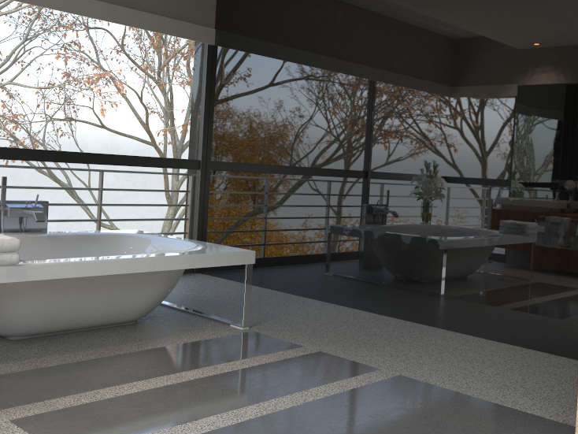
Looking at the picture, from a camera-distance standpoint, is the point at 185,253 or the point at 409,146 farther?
the point at 409,146

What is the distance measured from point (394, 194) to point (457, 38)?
119 centimetres

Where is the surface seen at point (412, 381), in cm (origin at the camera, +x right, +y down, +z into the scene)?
(63, 84, 365)

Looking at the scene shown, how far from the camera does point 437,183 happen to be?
4961 millimetres

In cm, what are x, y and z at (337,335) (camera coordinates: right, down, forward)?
(31, 76, 453)

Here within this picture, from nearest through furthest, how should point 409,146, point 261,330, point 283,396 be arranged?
point 283,396 < point 261,330 < point 409,146

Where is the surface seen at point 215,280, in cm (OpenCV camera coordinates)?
(-67, 57, 637)

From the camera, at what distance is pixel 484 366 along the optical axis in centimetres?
404

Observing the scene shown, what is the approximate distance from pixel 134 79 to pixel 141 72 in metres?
0.12

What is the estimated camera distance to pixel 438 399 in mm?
3384

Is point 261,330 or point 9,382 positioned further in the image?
point 261,330

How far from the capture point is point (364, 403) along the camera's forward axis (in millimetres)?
3243

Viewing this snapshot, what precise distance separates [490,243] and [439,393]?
1.52 m

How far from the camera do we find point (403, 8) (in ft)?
16.8

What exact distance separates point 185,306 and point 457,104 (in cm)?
240

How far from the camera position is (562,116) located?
14.3ft

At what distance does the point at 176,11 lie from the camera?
618 cm

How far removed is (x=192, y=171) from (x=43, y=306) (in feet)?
23.2

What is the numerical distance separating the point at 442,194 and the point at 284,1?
2.25 meters

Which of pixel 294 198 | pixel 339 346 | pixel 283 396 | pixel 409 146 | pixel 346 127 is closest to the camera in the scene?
pixel 283 396

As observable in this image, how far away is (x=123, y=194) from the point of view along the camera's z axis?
306 inches

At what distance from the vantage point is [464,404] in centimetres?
334

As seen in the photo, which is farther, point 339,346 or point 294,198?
point 294,198
